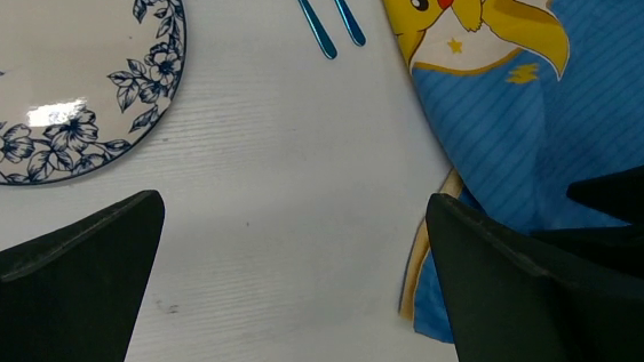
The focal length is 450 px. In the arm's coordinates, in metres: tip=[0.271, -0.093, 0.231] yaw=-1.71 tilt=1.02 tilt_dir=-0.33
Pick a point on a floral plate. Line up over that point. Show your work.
Floral plate: at (68, 23)
Where the gripper would land: (223, 198)
Offset right in the picture: about -0.118 m
Offset up in the picture: about 0.129 m
Picture right, in the arm's axes = (cos(yaw), sin(yaw)) = (cos(-1.71), sin(-1.71)) = (-0.139, -0.990)
Picture up, in the arm's axes = (-sin(yaw), cos(yaw)) = (0.990, -0.139)
Move = offset right * picture right + offset up * picture up = -0.118 * (-0.139, -0.990) + 0.129 * (0.990, -0.139) = (0.144, 0.099) m
Goal = tip + move = (0.271, -0.093) + (0.144, 0.099) = (0.415, 0.006) m
Length of the move = sqrt(0.144^2 + 0.099^2) = 0.175 m
Lined up to begin with (within 0.02 m)? 0.175 >= 0.02, so no
